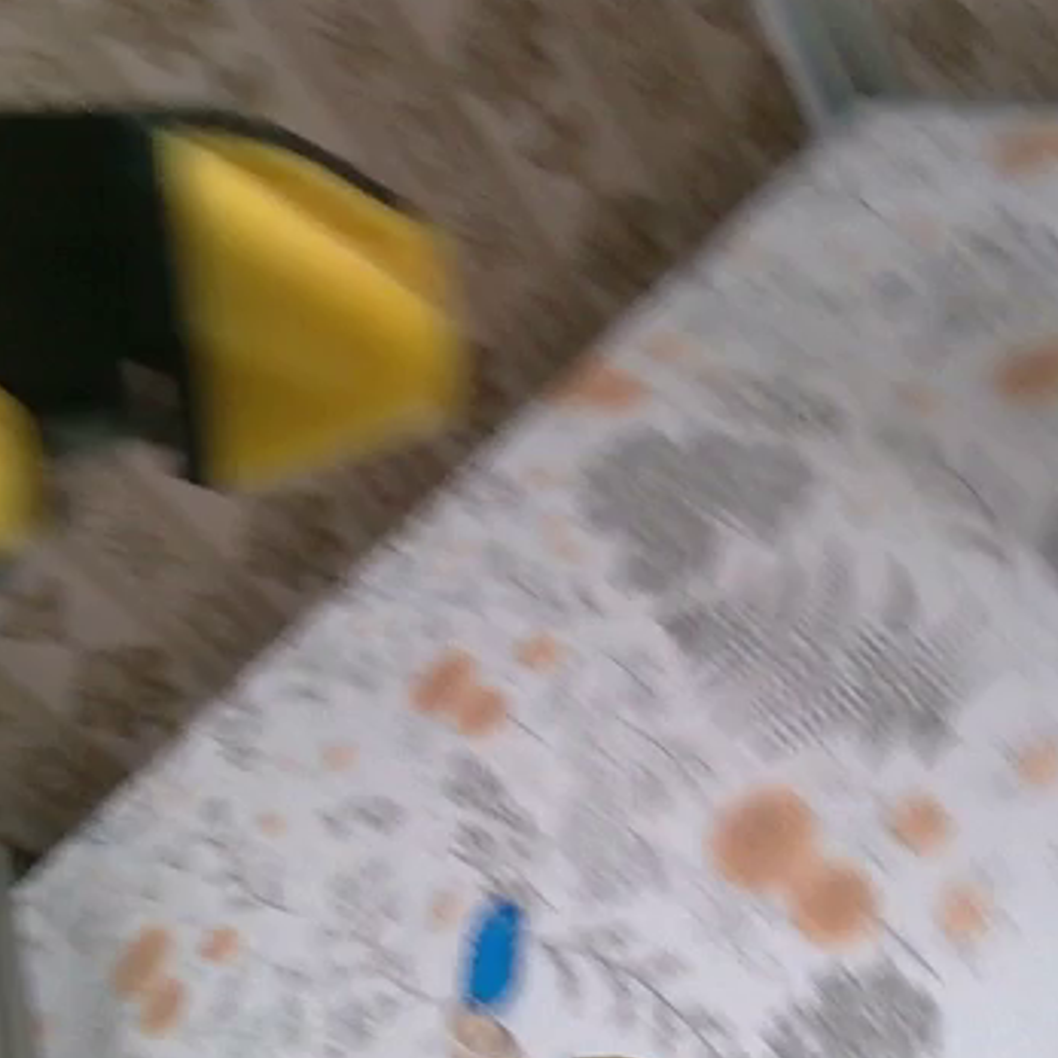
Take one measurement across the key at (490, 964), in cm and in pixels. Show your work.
Physical size ~ 4.7 cm
Edges: (485, 1013), (497, 898)
Apparent size = sqrt((497 - 485)**2 + (1013 - 898)**2) = 116 px
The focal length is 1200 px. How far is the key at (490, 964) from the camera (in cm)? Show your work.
Distance = focal length * physical size / apparent size = 1200 * 4.7 / 116 = 48.6 cm
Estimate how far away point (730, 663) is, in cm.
49.5
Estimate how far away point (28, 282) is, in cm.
19.2
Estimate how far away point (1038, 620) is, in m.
0.423
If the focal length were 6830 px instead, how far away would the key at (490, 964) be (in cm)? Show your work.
Distance = focal length * physical size / apparent size = 6830 * 4.7 / 116 = 276.7 cm
